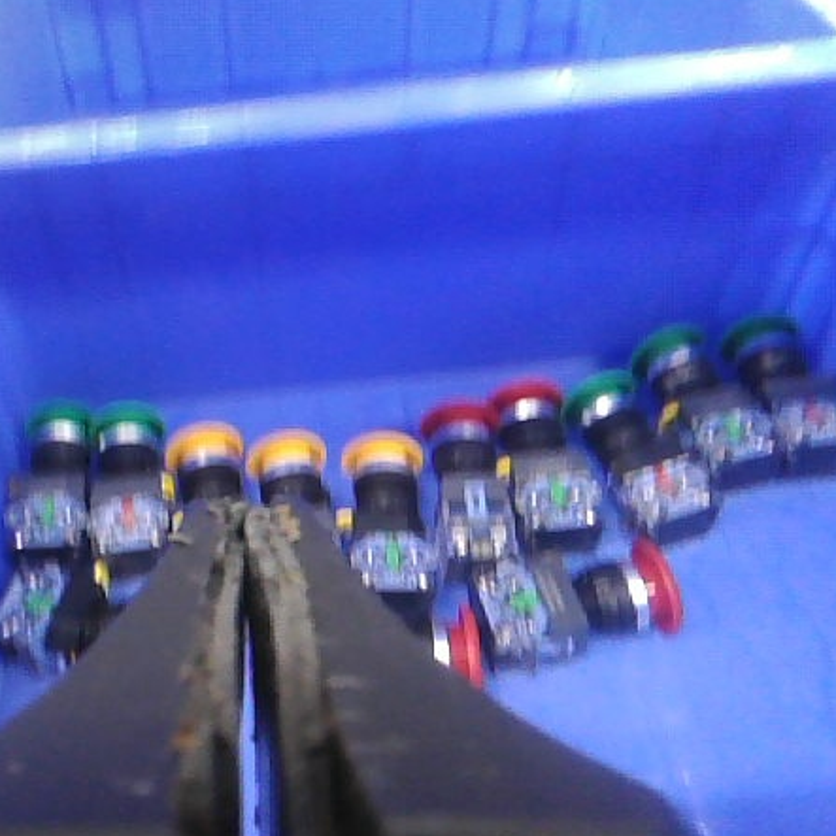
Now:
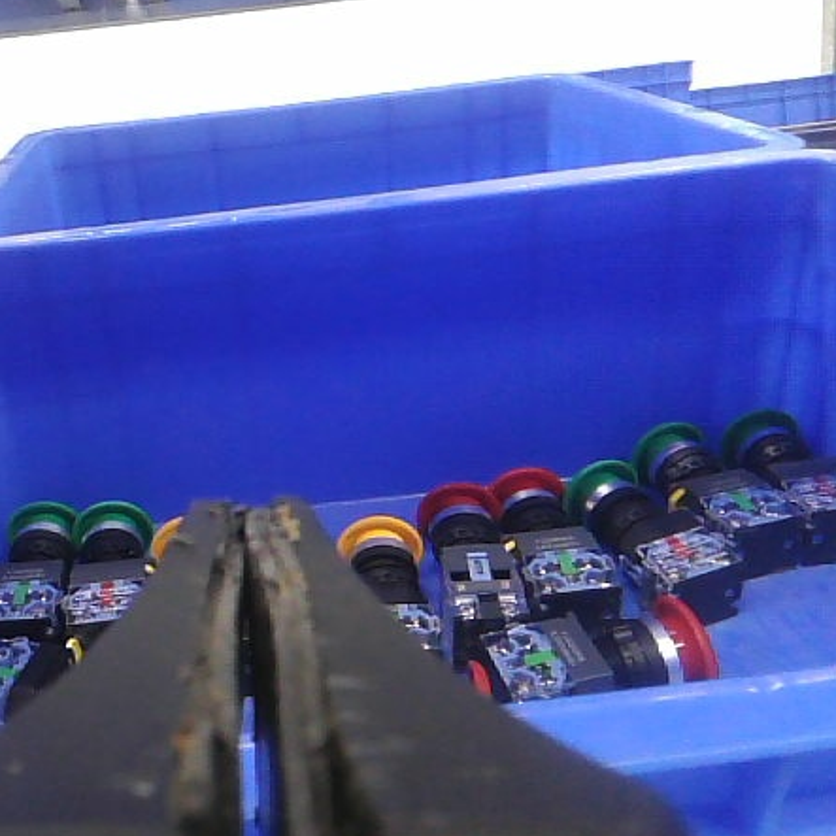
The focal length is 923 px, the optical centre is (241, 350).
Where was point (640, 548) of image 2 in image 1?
[628, 475]
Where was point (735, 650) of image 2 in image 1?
[700, 574]
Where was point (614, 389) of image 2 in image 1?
[626, 291]
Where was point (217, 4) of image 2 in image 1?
out of view
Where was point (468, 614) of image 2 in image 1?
[462, 554]
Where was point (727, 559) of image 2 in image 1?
[707, 495]
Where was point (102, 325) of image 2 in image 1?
[109, 239]
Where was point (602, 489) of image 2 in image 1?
[600, 403]
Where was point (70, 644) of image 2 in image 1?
[98, 575]
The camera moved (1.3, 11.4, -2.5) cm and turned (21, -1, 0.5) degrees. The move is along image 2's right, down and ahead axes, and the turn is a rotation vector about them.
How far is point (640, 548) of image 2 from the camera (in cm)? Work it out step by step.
Same point in image 1: (628, 475)
Lens distortion: small
With the camera's turn undone = (628, 475) rotated by (-21, 1, -0.5) degrees = (702, 854)
Disparity in y = 854 − 548 = 306 px
Pixels from centre = 854 − 350 = 504 px
Depth = (focal length × move down − pixels from centre × move ahead) ÷ disparity = (923 × 11.4 − 504 × (-2.5)) ÷ 306 = (10522.2 − (-1260)) ÷ 306 = 11782.2 ÷ 306 = 38.5 cm
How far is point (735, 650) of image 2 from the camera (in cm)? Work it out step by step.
Same point in image 1: (700, 574)
Lens distortion: small
With the camera's turn undone = (700, 574) rotated by (-21, 1, -0.5) degrees = (810, 987)
Disparity in y = 987 − 650 = 337 px
Pixels from centre = 987 − 350 = 637 px
Depth = (focal length × move down − pixels from centre × move ahead) ÷ disparity = (923 × 11.4 − 637 × (-2.5)) ÷ 337 = (10522.2 − (-1592.5)) ÷ 337 = 12114.7 ÷ 337 = 35.9 cm
